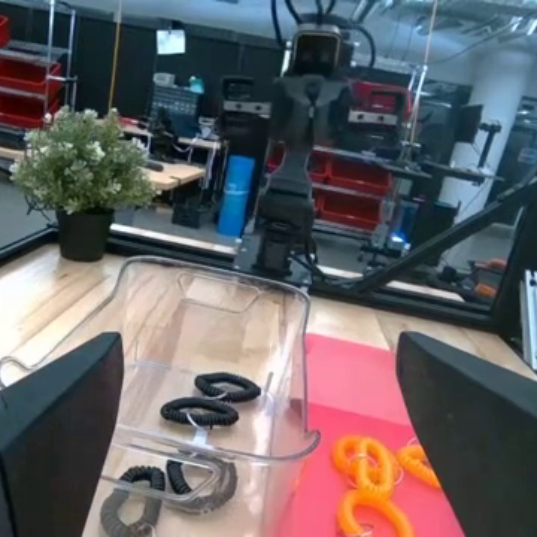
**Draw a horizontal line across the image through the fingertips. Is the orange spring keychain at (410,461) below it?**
Yes

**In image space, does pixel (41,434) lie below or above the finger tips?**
Below

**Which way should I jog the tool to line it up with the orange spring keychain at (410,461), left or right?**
Right

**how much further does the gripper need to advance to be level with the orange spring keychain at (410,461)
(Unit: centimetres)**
22.6 cm

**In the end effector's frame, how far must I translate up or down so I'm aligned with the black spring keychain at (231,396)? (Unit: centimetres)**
Down: 20.6 cm

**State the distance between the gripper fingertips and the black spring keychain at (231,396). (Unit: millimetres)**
355 mm

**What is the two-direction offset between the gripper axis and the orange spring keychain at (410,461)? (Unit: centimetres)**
Right: 14.8 cm, down: 22.8 cm

